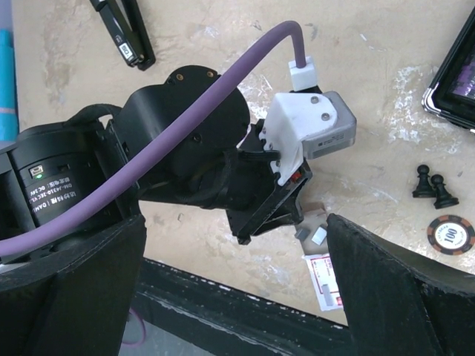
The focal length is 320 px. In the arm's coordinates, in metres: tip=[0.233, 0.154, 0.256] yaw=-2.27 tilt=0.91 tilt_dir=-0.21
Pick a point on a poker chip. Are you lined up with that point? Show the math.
Poker chip: pixel (450, 229)
Where the gripper would land if lowered vertically: (348, 198)
Error right in the picture ≈ 0.096 m
Error up in the picture ≈ -0.026 m
Picture right, in the arm's axes = (cos(yaw), sin(yaw)) = (cos(-2.27), sin(-2.27)) = (-0.644, -0.765)
Picture up, in the arm's axes = (-sin(yaw), cos(yaw)) = (0.765, -0.644)
Move = error right * picture right + error up * picture up = 0.096 * (-0.644, -0.765) + (-0.026) * (0.765, -0.644) = (-0.082, -0.057) m
New position = tip + move = (0.233, 0.154) + (-0.082, -0.057) = (0.151, 0.097) m
Length of the move = sqrt((-0.082)^2 + (-0.057)^2) = 0.100 m
Lined up (within 0.02 m)? 0.100 >= 0.02, so no
